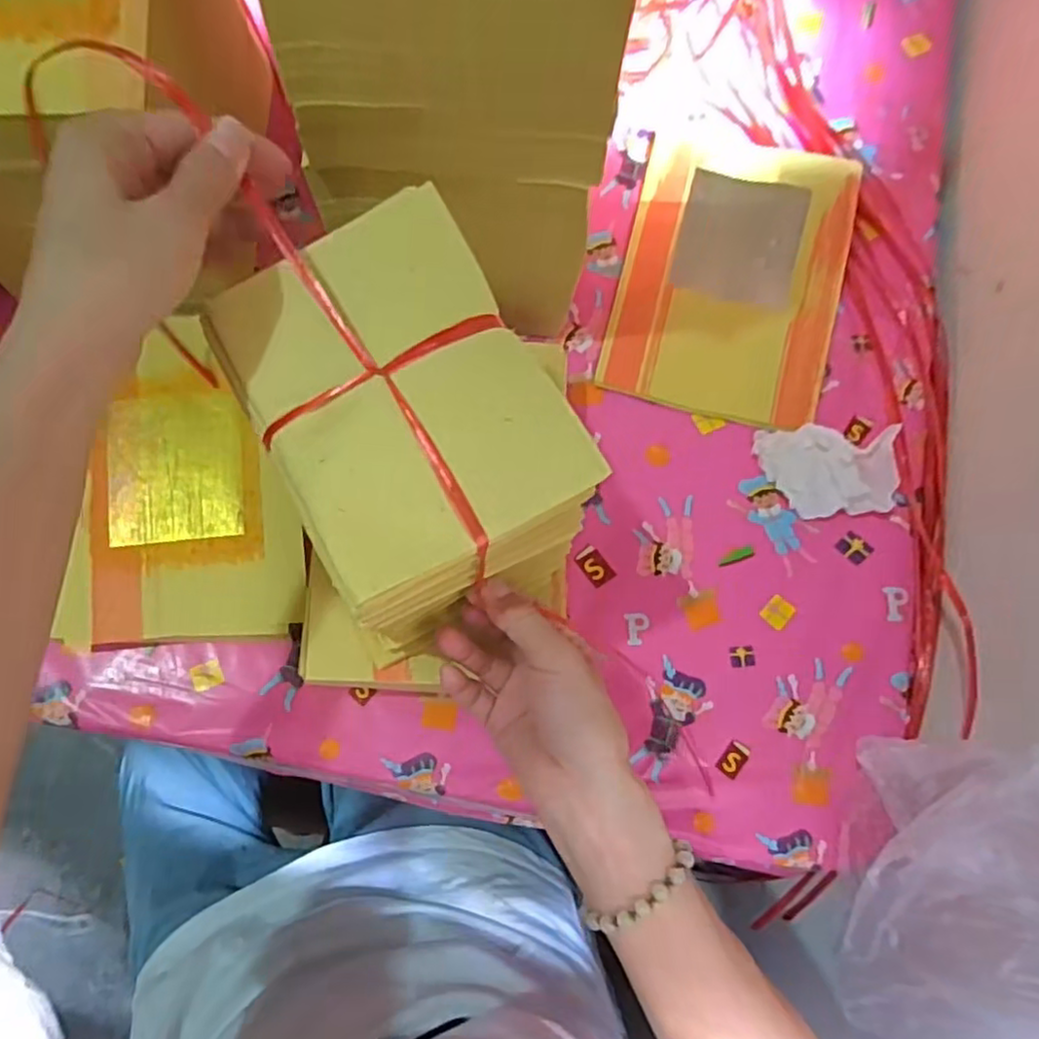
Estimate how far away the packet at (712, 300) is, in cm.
51.9
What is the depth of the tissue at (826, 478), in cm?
48.0
